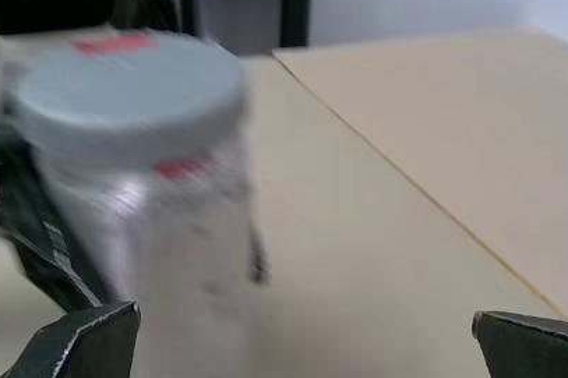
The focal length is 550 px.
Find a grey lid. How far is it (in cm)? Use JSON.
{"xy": [134, 99], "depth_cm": 11.7}
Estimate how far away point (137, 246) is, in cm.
11.9
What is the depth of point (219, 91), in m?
0.122
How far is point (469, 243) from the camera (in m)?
0.384
